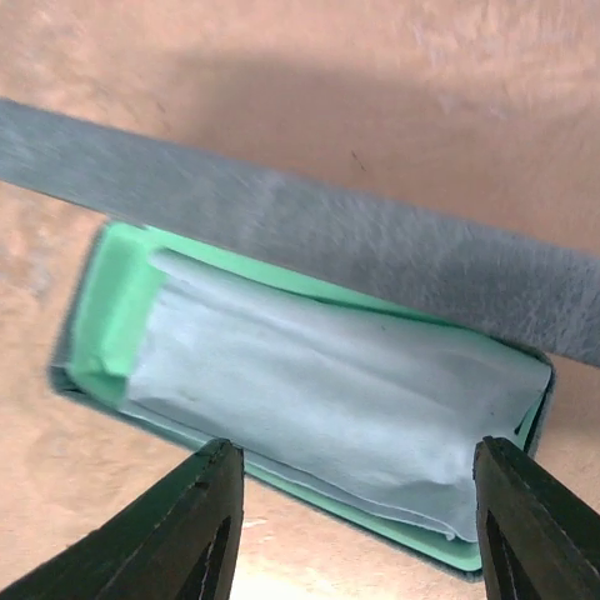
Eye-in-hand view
**Question:** What is the projected distance from the fingertips to the light-blue cloth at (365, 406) along the approach direction?
Options: 1.1 inches | 0.5 inches | 2.3 inches
**Answer:** 2.3 inches

**Question:** Can you confirm the jaws are lined up with the light-blue cloth to within 0.52 inches?
Options: Yes | No
**Answer:** No

